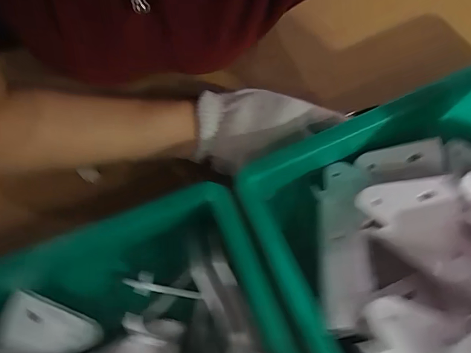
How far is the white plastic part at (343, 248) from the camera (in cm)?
30.4
